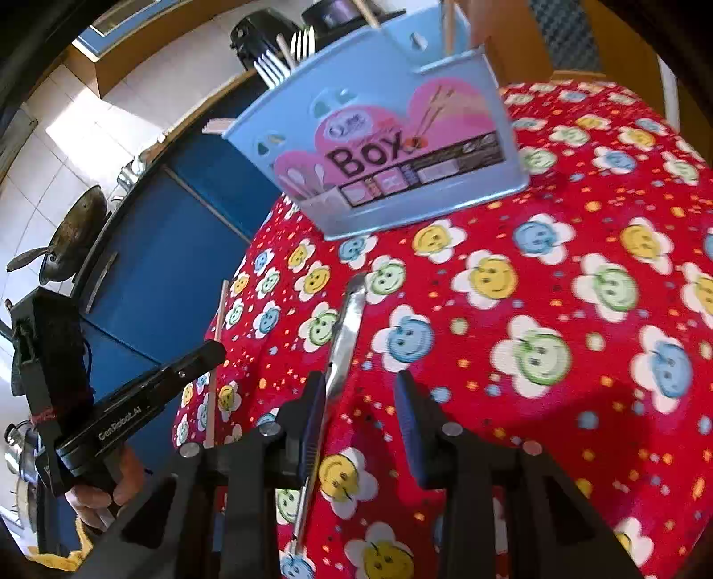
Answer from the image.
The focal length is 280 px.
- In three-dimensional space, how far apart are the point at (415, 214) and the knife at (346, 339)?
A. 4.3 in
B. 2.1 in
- A.
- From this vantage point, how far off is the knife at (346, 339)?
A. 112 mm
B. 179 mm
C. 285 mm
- B.
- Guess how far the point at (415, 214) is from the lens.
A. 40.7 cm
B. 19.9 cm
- B.
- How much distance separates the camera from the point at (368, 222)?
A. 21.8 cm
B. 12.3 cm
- A.
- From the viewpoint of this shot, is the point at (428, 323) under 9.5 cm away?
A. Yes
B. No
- B.
